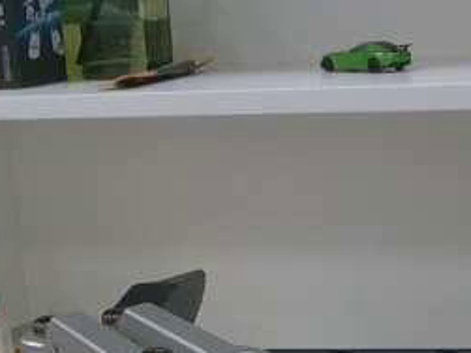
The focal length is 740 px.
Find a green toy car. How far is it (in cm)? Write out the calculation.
Position in the image: (364, 57)
Endpoints: (321, 58), (411, 55)
Span in pixels = √((411 − 321)² + (58 − 55)²) = 90 px
Actual span ≈ 7.9 cm
Distance from the camera = focal length × actual span ÷ span in pixels = 740 × 7.9 ÷ 90 = 65.0 cm
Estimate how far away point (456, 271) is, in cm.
77.0
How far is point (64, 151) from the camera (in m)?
0.848
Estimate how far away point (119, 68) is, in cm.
67.6
